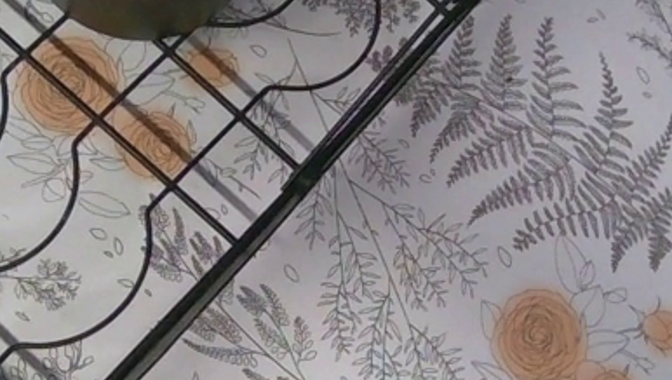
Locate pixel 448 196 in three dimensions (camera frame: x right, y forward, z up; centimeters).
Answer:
(4.6, 31.4, -0.2)

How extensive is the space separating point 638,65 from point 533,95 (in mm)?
55

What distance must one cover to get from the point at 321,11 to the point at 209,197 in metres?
0.09

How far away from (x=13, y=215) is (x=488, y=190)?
19.0 centimetres

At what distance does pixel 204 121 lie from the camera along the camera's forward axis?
11.62 inches

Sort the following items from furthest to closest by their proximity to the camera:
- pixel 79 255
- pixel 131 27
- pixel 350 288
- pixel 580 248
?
pixel 580 248, pixel 350 288, pixel 79 255, pixel 131 27

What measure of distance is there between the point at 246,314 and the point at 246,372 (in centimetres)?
2.2

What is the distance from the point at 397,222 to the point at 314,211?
0.04 meters

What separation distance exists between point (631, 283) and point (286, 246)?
0.15m

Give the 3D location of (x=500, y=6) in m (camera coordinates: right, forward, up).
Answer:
(0.073, 0.335, 0.082)

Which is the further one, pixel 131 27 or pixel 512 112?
pixel 512 112

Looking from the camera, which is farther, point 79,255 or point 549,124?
point 549,124

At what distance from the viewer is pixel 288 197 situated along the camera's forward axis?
241 millimetres

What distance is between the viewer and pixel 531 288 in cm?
31.6

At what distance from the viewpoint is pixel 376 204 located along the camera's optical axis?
306mm

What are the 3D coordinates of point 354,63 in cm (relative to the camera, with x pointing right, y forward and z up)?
(0.7, 31.3, 5.3)

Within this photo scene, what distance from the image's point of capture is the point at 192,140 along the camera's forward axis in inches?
11.54

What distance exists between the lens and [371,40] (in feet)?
0.94

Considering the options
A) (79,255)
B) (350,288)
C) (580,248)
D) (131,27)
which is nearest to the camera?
(131,27)

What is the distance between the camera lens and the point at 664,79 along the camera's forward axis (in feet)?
1.14

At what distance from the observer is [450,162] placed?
1.040 ft

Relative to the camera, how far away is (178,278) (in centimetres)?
28.3

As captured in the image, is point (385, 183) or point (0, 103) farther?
point (385, 183)
